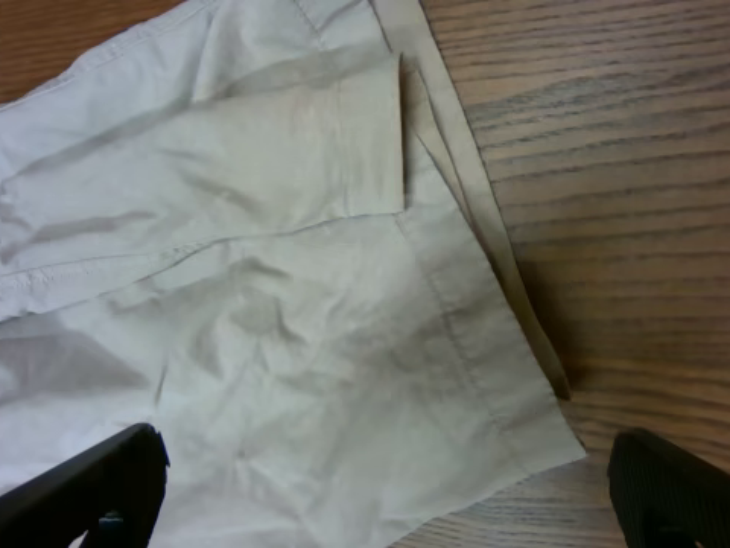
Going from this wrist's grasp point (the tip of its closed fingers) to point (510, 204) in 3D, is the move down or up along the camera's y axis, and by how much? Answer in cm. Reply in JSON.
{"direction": "up", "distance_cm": 6.5}

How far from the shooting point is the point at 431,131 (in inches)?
8.80

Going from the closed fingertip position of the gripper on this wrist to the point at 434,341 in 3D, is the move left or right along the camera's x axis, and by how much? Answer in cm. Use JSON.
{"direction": "right", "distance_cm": 2.8}

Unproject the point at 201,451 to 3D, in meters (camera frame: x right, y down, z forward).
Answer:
(-0.092, 0.100, 0.282)

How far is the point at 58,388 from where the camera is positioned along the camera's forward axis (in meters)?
0.301

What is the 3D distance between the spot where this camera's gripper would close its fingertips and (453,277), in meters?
0.138

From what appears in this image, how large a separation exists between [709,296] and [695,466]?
0.158m

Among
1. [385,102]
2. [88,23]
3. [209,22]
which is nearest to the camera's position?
[385,102]

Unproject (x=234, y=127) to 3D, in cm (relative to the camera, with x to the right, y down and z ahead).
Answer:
(-6.3, -7.1, 24.2)

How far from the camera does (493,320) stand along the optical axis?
0.715ft

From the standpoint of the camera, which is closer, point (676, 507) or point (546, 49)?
point (676, 507)

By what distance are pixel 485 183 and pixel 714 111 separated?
0.302 ft

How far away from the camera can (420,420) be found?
236 mm

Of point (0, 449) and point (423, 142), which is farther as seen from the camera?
point (0, 449)

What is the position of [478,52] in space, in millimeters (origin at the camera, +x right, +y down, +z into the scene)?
(49, -96, 211)

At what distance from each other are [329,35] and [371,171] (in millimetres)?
68

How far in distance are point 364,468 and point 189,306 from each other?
0.126 m

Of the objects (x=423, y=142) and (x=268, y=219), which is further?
(x=268, y=219)

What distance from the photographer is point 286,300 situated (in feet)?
0.821

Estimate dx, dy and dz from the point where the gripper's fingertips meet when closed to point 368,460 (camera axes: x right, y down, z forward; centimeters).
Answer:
(-0.2, 5.9, 15.4)

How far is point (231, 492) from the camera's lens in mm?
283

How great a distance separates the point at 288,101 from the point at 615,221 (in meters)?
0.158

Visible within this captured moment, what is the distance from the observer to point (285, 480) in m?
0.270

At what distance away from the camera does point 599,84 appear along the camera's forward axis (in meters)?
0.198

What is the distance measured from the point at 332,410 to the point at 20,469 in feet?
0.725

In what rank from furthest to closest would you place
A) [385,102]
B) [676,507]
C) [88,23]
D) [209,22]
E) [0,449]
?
[0,449]
[88,23]
[209,22]
[385,102]
[676,507]

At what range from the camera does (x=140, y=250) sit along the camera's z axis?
0.898ft
